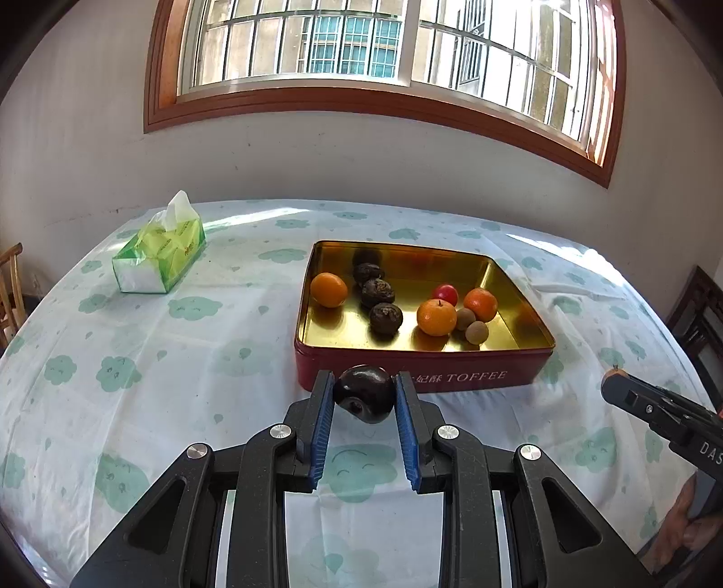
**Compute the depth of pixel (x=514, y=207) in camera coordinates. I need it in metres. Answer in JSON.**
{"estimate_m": 0.719}

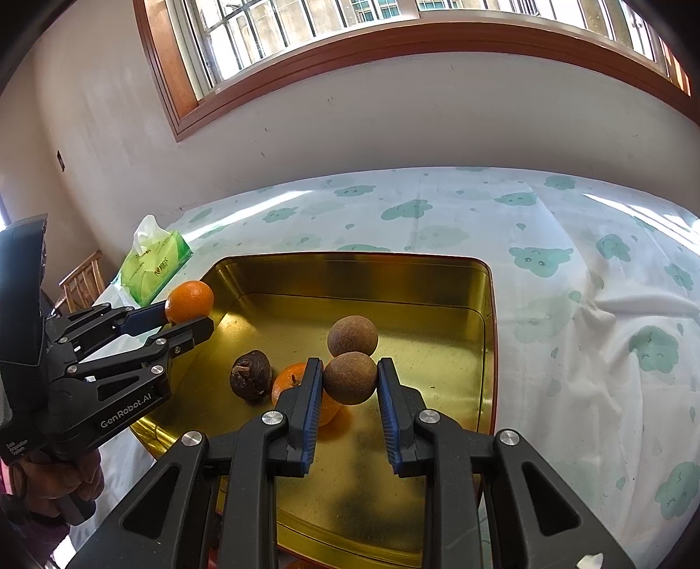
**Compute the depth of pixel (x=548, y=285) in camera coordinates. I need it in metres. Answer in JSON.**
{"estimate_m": 0.183}

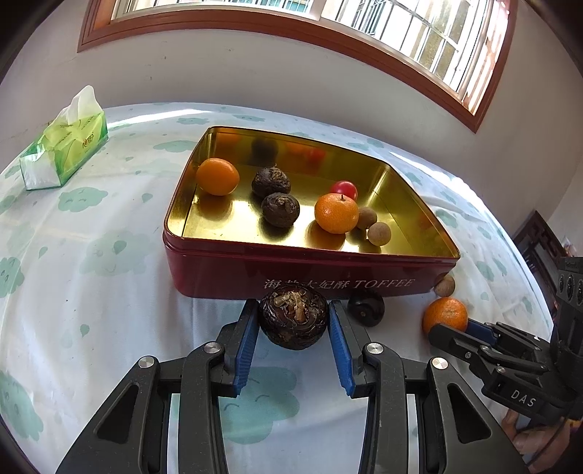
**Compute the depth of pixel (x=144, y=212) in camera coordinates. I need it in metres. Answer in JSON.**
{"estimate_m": 0.165}

